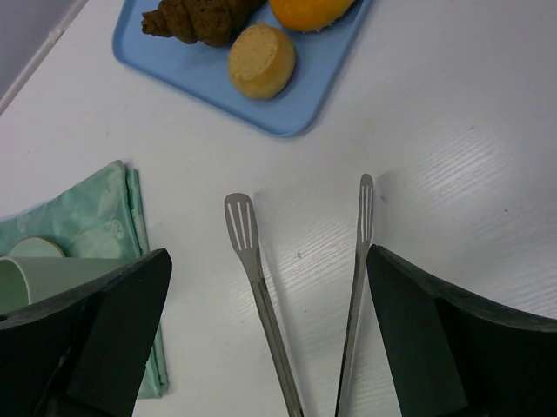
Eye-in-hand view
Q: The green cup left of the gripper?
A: yes
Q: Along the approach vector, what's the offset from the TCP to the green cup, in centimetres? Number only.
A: 6.2
